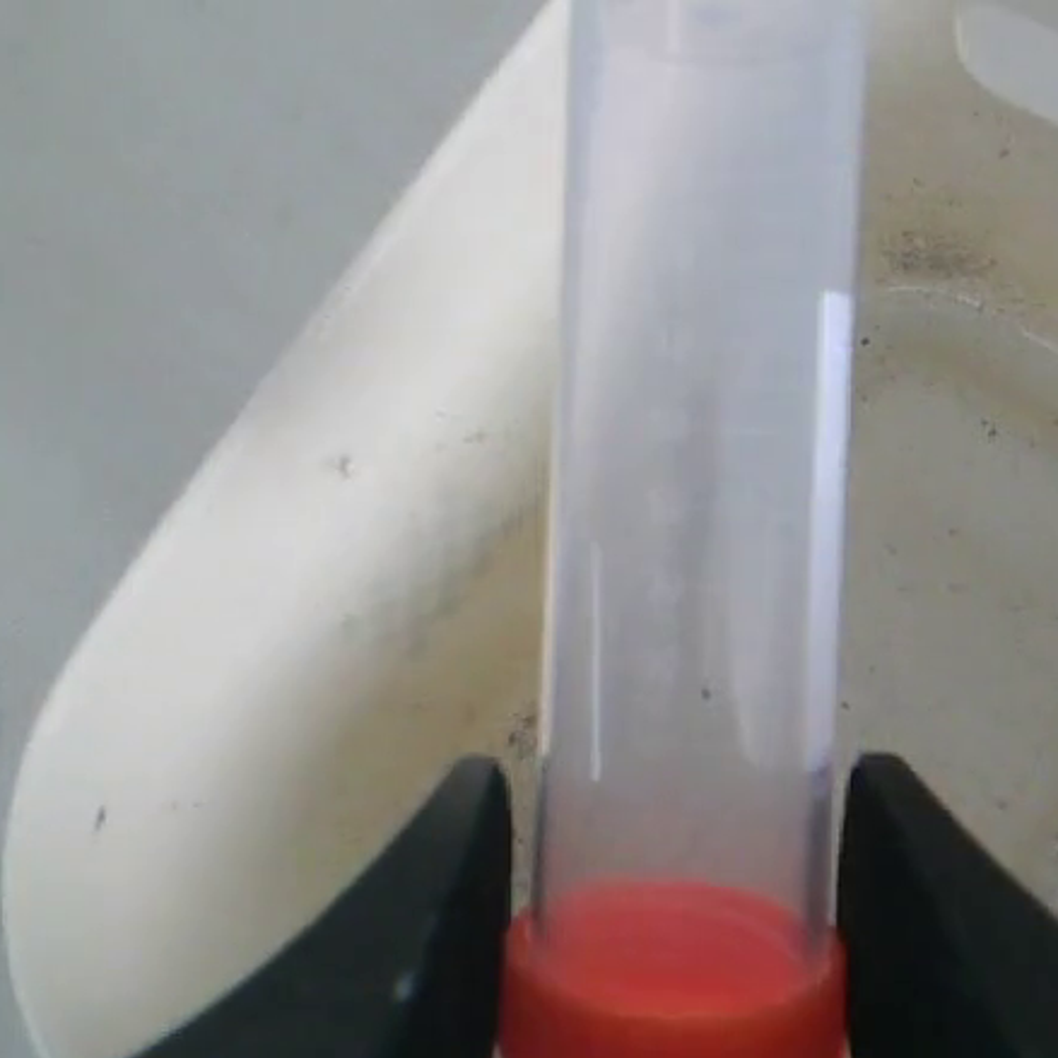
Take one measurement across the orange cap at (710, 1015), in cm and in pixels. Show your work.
Actual span ≈ 3.0 cm
Opposite edges: (502, 1015), (844, 1015)
Span in pixels = 844 − 502 = 342 px
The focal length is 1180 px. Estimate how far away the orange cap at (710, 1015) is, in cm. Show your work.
Distance = focal length × actual span ÷ span in pixels = 1180 × 3.0 ÷ 342 = 10.4 cm
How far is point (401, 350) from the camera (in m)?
0.219
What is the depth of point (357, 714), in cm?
27.3
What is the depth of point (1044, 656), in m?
0.291
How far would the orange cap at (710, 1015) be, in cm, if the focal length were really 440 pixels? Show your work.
Distance = focal length × actual span ÷ span in pixels = 440 × 3.0 ÷ 342 = 3.9 cm
